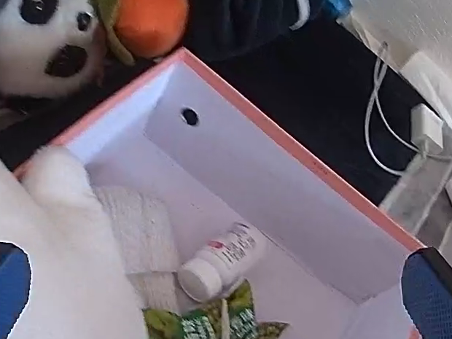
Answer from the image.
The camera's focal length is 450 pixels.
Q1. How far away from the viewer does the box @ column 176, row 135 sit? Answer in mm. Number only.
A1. 450

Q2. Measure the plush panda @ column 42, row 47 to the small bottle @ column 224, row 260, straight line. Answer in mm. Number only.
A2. 249

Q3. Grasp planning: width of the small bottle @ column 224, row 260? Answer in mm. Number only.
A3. 43

